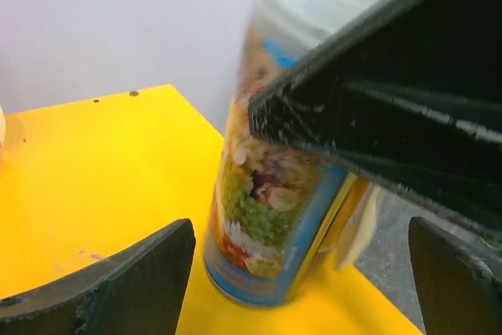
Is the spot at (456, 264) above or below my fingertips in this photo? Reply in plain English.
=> In the photo, the spot at (456, 264) is below the fingertips.
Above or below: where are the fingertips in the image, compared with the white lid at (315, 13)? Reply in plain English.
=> The fingertips appear below the white lid at (315, 13) in the image.
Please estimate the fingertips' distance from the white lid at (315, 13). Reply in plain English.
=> The straight-line distance between the gripper tips and the white lid at (315, 13) is 7.6 cm.
